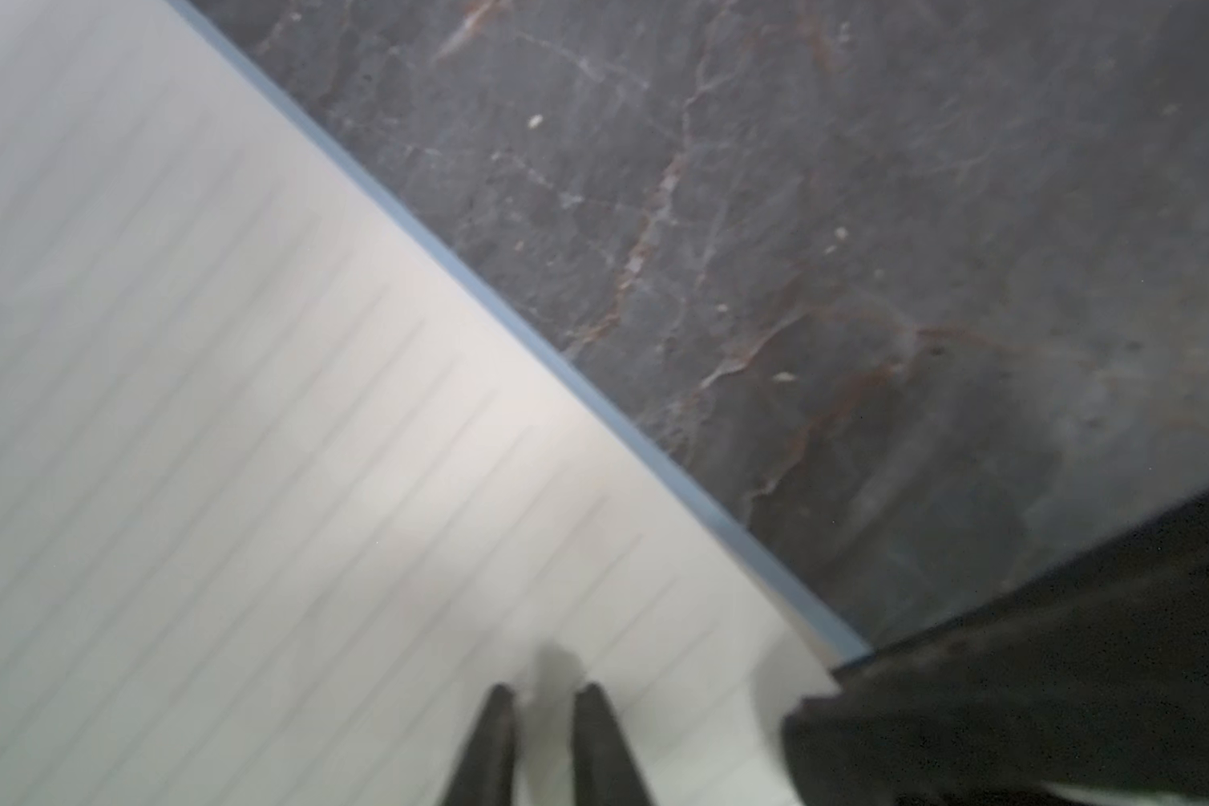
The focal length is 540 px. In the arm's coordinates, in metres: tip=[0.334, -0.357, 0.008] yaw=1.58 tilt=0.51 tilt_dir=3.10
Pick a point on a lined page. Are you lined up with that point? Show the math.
Lined page: at (203, 498)
Going straight down, the gripper lands at: (548, 690)
Offset right in the picture ~ -0.065 m
Offset up in the picture ~ 0.034 m
Picture right, in the arm's axes = (cos(yaw), sin(yaw)) = (cos(1.58), sin(1.58)) = (-0.009, 1.000)
Picture up, in the arm's axes = (-sin(yaw), cos(yaw)) = (-1.000, -0.009)
Move = offset right * picture right + offset up * picture up = -0.065 * (-0.009, 1.000) + 0.034 * (-1.000, -0.009) = (-0.033, -0.065) m
Goal = tip + move = (0.334, -0.357) + (-0.033, -0.065) = (0.301, -0.422) m
Distance to move = sqrt((-0.033)**2 + (-0.065)**2) = 0.073 m
Lined up (within 0.02 m)? 0.073 >= 0.02, so no
